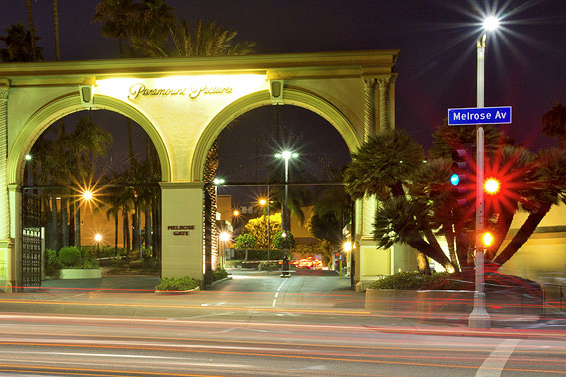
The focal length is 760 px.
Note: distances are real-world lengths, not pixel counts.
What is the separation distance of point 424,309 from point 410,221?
2.91 m

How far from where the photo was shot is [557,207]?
29183 millimetres

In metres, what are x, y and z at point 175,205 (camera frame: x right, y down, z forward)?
(-4.60, 0.73, 32.53)

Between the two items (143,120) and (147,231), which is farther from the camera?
(147,231)

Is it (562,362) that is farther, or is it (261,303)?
(261,303)

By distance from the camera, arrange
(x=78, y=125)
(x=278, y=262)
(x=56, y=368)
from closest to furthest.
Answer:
(x=56, y=368)
(x=78, y=125)
(x=278, y=262)

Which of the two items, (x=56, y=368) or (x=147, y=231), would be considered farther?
(x=147, y=231)

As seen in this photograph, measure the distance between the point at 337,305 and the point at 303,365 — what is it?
50.0 ft

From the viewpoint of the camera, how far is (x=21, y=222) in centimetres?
3344

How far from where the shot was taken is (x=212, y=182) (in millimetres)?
34329

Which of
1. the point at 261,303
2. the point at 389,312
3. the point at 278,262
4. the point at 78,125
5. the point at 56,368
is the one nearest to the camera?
the point at 56,368

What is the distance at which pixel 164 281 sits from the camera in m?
32.1

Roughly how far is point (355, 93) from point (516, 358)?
18880 millimetres

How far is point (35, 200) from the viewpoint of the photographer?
115 ft

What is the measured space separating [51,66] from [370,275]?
1643 cm

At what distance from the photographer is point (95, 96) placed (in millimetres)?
33156

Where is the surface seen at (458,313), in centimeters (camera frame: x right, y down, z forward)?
(515, 367, 2281)

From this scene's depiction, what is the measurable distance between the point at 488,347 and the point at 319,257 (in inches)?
2488

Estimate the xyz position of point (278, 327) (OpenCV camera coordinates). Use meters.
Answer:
(-0.13, 3.72, 20.58)

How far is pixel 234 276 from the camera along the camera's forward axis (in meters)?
51.3

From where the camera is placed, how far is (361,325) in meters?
21.4

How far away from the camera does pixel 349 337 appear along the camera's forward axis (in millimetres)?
17866

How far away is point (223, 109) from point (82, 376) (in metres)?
21.9
